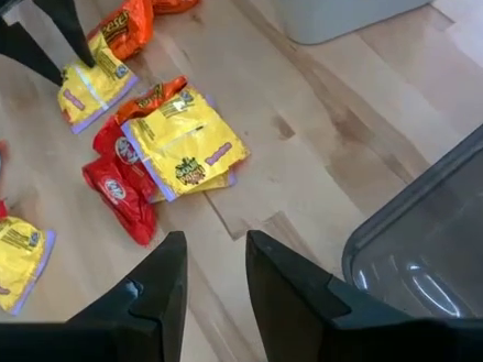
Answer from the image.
What is the current distance between the fingertips and the white bin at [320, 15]? roughly 27 centimetres
what's the forward distance to the yellow candy at [8, 264] from the fingertips along the tool axis roughly 17 centimetres
How far should you strafe to line up with the yellow candy at [8, 264]? left: 17 centimetres
